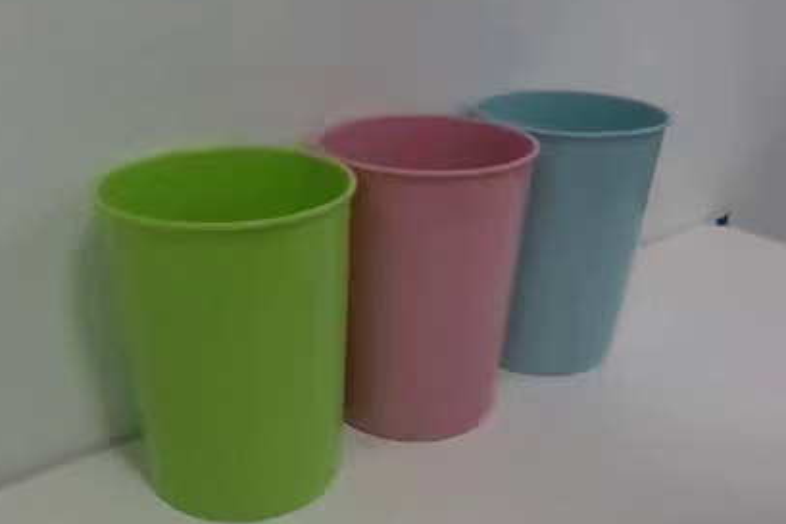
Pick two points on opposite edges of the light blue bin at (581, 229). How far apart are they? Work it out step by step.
Actual size ≈ 25.4 cm
Opposite edges: (564, 91), (601, 359)
Apparent size = √((601 - 564)² + (359 - 91)²) = 271 px
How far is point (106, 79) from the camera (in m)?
0.49
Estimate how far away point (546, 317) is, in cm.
66.6
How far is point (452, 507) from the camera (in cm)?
55.1
